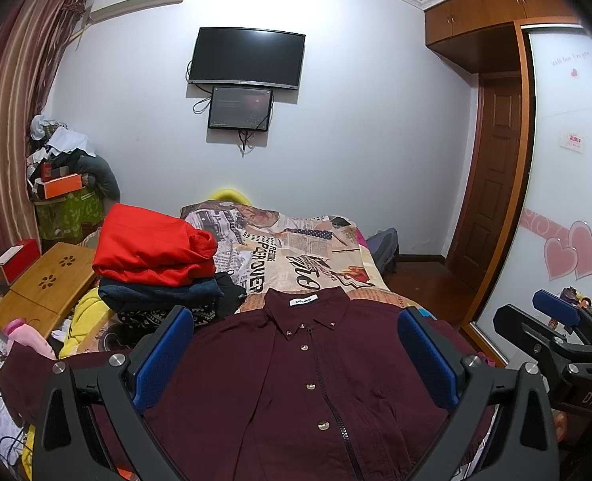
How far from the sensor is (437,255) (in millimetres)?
2233

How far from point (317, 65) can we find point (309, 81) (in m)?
0.148

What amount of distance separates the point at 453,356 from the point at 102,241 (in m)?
0.476

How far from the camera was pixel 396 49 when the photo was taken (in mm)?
1372

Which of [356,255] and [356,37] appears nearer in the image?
[356,255]

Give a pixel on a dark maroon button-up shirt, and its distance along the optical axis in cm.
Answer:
[294,380], 31.7 cm

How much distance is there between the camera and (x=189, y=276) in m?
0.394

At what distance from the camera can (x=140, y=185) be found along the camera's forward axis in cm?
145.0

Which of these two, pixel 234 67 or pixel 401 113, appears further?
pixel 401 113

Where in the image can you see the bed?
(290, 253)

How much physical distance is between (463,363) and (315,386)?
0.295 metres

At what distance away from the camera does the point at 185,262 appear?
0.394 metres

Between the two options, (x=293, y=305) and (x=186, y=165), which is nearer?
(x=293, y=305)

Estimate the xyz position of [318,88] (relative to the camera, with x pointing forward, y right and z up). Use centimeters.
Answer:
(143.9, 16.0, 104.4)

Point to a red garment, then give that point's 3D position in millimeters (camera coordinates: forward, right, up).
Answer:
(152,250), at (363, -245, -16)

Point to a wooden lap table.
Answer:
(45, 285)

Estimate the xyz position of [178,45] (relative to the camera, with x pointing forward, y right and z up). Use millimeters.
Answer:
(1116, -800, 1330)

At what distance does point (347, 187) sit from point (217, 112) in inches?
41.88

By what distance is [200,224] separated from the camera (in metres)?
0.801

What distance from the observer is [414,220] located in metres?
2.006

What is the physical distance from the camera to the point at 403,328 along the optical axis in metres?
0.102
